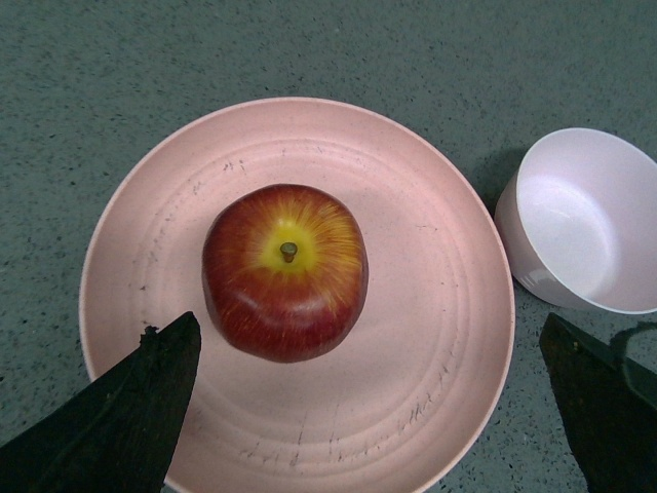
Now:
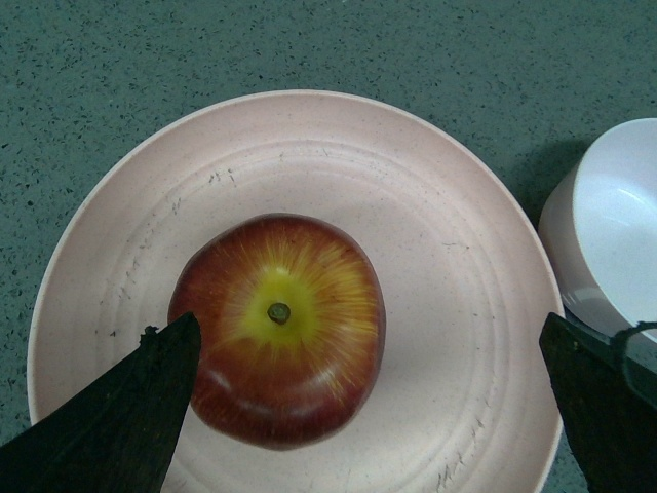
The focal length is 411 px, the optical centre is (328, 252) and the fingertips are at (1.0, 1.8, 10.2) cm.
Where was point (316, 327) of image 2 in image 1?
[317, 259]
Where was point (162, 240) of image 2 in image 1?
[184, 215]
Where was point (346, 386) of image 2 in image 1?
[339, 303]
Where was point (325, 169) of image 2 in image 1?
[320, 163]
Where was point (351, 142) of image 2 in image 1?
[341, 141]
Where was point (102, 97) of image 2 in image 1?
[134, 99]
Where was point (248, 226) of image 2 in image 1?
[265, 189]
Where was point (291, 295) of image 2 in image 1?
[297, 237]
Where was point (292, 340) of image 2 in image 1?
[298, 269]
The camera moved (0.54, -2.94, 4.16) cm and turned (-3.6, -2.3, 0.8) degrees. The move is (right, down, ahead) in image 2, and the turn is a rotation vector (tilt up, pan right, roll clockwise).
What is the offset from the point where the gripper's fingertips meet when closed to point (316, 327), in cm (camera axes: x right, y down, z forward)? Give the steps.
In image 1: (317, 259)
Lens distortion: small
Corrected for the turn = (317, 259) rotated by (3.6, 2.3, -0.8) degrees = (333, 233)
Disparity in y = 233 - 327 = -94 px
Pixels from centre = 233 - 252 = -19 px
Depth = (focal length * move down - pixels from centre * move ahead) / disparity = (411 * (-2.94) - (-19) * 4.16) / (-94) = (-1208.34 - (-79.04)) / (-94) = -1129.3 / (-94) = 12.0 cm
Right of the camera = (x - centre x) * depth / focal length = (316 - 328) * 12.0 / 411 = -0.4 cm
Down from the camera = (y - centre y) * depth / focal length = (327 - 252) * 12.0 / 411 = 2.2 cm
From the fingertips = (right, down, depth) - fingertips = (-0.4, 2.2, 12.0) - (1.0, 1.8, 10.2) = (-1.4, 0.4, 1.8) cm
Would closing now pinch that exact spot? maybe
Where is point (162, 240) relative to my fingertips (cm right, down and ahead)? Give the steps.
In image 1: (184, 215)
Lens distortion: small
Corrected for the turn = (184, 215) rotated by (3.6, 2.3, -0.8) degrees = (201, 191)
Disparity in y = 191 - 240 = -49 px
Pixels from centre = 191 - 252 = -61 px
Depth = (focal length * move down - pixels from centre * move ahead) / disparity = (411 * (-2.94) - (-61) * 4.16) / (-49) = (-1208.34 - (-253.76)) / (-49) = -954.58 / (-49) = 19.5 cm
Right of the camera = (x - centre x) * depth / focal length = (162 - 328) * 19.5 / 411 = -7.9 cm
Down from the camera = (y - centre y) * depth / focal length = (240 - 252) * 19.5 / 411 = -0.6 cm
From the fingertips = (right, down, depth) - fingertips = (-7.9, -0.6, 19.5) - (1.0, 1.8, 10.2) = (-8.9, -2.4, 9.3) cm
Would closing now pinch that exact spot? no
